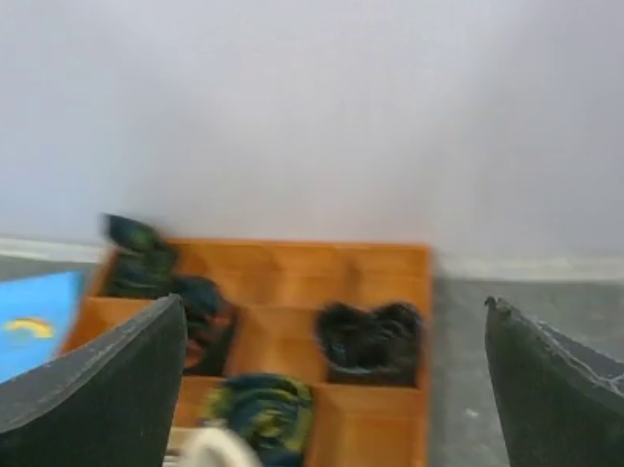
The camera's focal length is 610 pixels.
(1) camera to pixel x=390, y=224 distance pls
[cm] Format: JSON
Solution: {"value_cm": 63.3}
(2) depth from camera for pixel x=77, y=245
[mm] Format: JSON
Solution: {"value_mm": 736}
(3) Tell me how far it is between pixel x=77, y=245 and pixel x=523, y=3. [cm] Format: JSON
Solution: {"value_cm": 55.2}
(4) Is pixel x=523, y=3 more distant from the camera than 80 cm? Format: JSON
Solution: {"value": false}
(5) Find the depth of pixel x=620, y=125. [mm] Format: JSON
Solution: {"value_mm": 517}
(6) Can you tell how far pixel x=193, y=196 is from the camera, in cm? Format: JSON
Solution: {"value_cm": 65.1}
